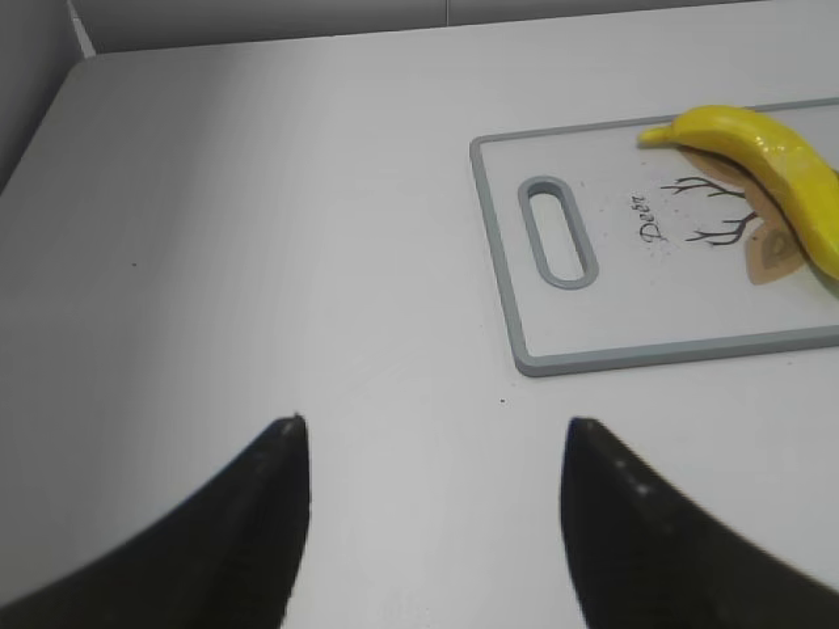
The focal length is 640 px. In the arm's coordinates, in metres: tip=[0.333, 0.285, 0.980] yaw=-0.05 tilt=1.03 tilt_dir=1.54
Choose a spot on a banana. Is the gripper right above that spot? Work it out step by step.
Banana: at (788, 167)
Going straight down, the gripper lands: below the image
Gap right in the image ≈ 0.235 m
Gap up in the image ≈ 0.291 m
Image right, in the arm's axes = (cos(yaw), sin(yaw)) = (cos(-0.05), sin(-0.05)) = (0.999, -0.050)
Image up, in the arm's axes = (-sin(yaw), cos(yaw)) = (0.050, 0.999)
Move = gap right × image right + gap up × image up = 0.235 × (0.999, -0.050) + 0.291 × (0.050, 0.999) = (0.249, 0.279) m
New position = tip + move = (0.333, 0.285) + (0.249, 0.279) = (0.582, 0.564) m
Length of the move = √(0.249² + 0.279²) = 0.374 m
Lined up (within 0.02 m)? 0.374 ≥ 0.02, so no
